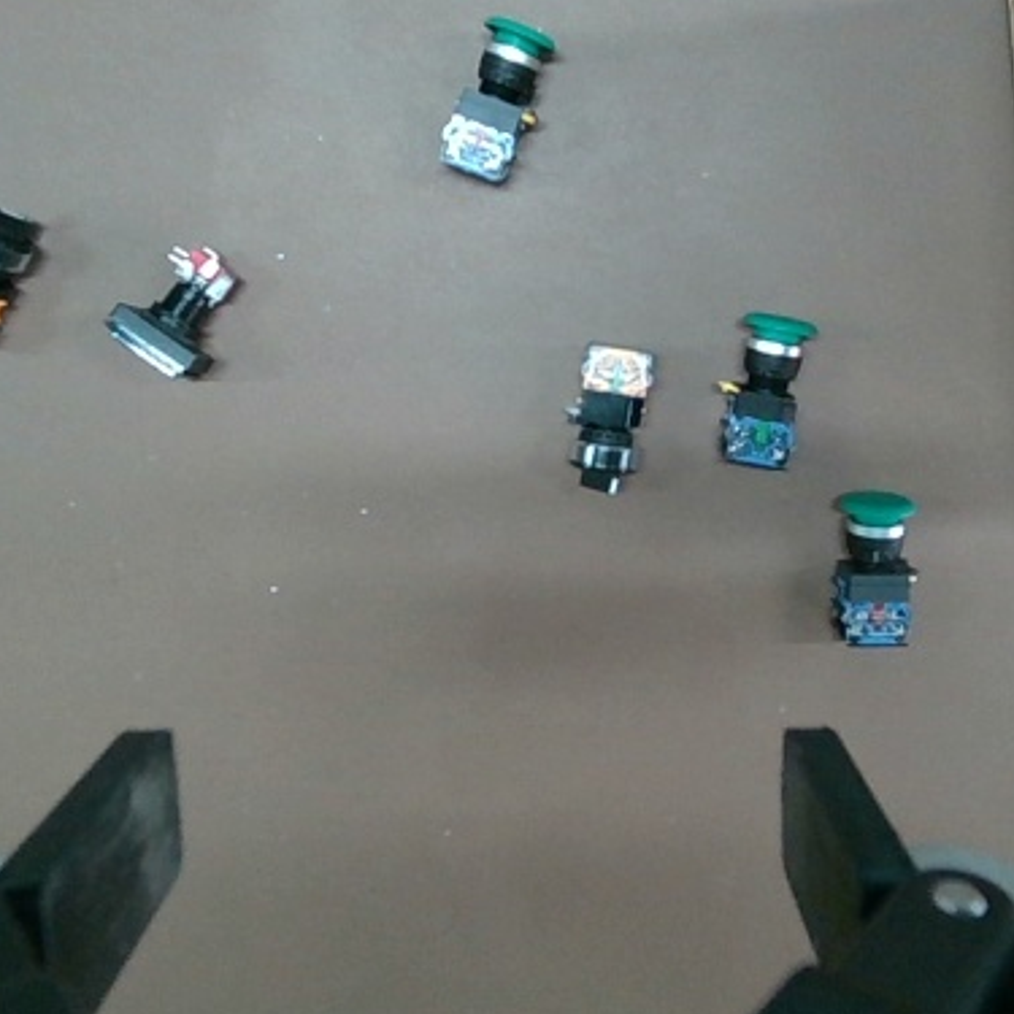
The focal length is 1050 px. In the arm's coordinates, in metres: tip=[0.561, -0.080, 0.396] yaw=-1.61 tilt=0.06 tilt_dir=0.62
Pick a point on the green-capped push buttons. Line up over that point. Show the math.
Green-capped push buttons: pixel (766, 388)
Going straight down, the gripper lands at: (547, 445)
Gap right in the image ≈ 0.116 m
Gap up in the image ≈ 0.032 m
Image right, in the arm's axes = (cos(yaw), sin(yaw)) = (cos(-1.61), sin(-1.61)) = (-0.039, -0.999)
Image up, in the arm's axes = (-sin(yaw), cos(yaw)) = (0.999, -0.039)
Move = gap right × image right + gap up × image up = 0.116 × (-0.039, -0.999) + 0.032 × (0.999, -0.039) = (0.027, -0.117) m
Target = tip + move = (0.561, -0.080) + (0.027, -0.117) = (0.588, -0.197) m
Length of the move = √(0.027² + (-0.117)²) = 0.120 m
Lined up before the move (within 0.02 m)? 0.120 ≥ 0.02, so no
